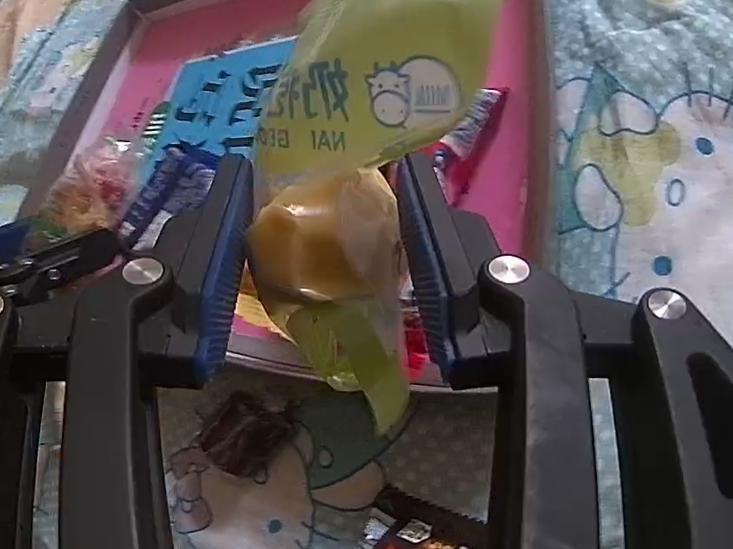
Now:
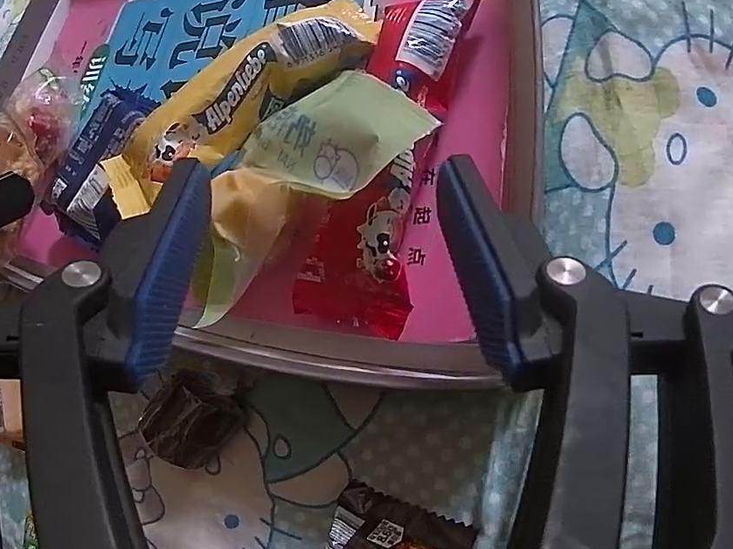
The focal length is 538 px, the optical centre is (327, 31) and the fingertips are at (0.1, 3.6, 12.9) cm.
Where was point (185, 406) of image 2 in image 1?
[240, 419]
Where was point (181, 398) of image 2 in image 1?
[236, 413]
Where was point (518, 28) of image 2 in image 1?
[538, 88]
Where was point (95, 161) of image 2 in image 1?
[161, 207]
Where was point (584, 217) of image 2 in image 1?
[592, 253]
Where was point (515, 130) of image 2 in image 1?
[534, 179]
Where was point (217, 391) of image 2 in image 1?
[269, 408]
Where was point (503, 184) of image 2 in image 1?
[522, 225]
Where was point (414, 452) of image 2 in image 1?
[442, 459]
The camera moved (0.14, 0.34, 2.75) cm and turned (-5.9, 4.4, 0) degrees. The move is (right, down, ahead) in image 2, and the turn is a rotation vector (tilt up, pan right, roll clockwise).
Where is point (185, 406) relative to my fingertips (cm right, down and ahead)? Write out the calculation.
In image 1: (240, 419)
Lens distortion: too large to triangulate
Depth by eye ≈ 13.2 cm
Right of the camera ≈ -4.4 cm
Down from the camera ≈ 11.6 cm
Offset = (right, down, depth) - fingertips = (-4.4, 11.6, 13.2) - (0.1, 3.6, 12.9) = (-4.5, 8.0, 0.3) cm
Would the fingertips close on that exact spot? no
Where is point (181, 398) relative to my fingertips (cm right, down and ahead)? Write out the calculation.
In image 1: (236, 413)
Lens distortion: too large to triangulate
Depth by eye ≈ 13.4 cm
Right of the camera ≈ -4.5 cm
Down from the camera ≈ 11.4 cm
Offset = (right, down, depth) - fingertips = (-4.5, 11.4, 13.4) - (0.1, 3.6, 12.9) = (-4.6, 7.8, 0.5) cm
Would the fingertips close on that exact spot? no
